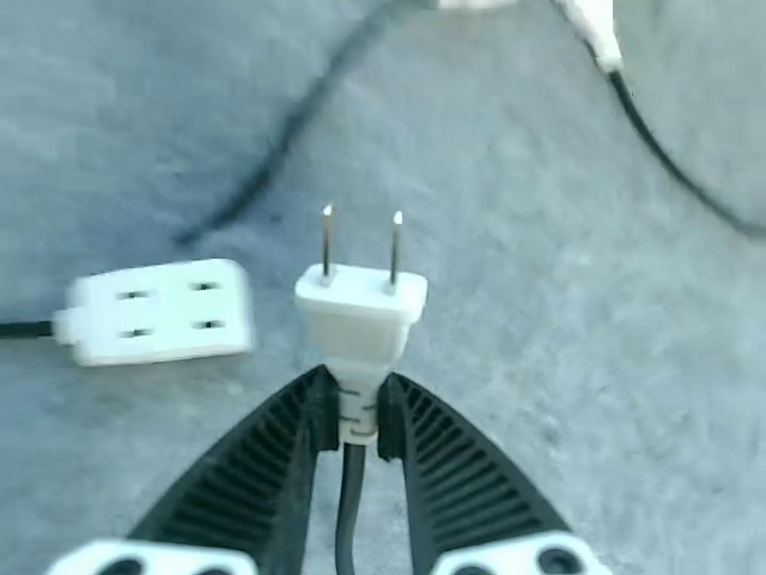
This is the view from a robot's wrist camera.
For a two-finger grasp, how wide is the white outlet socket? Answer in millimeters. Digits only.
32

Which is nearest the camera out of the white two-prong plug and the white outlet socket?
white two-prong plug

